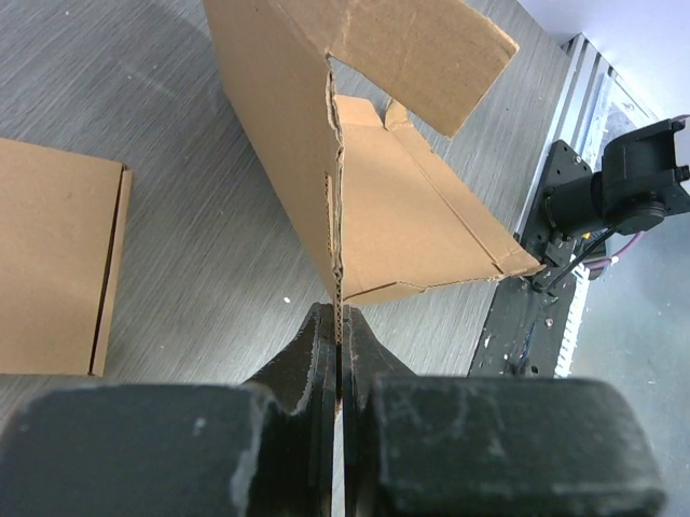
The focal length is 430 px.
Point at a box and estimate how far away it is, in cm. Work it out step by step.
Pixel: (63, 199)
Edges: (65, 152), (65, 373)
Span in pixels = 373 - 152 = 221 px
Real span ≈ 13.1 cm
Depth = focal length · real span / span in pixels = 430 · 13.1 / 221 = 25.5 cm
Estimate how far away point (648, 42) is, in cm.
59.0
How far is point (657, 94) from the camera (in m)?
0.639
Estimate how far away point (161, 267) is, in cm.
29.7
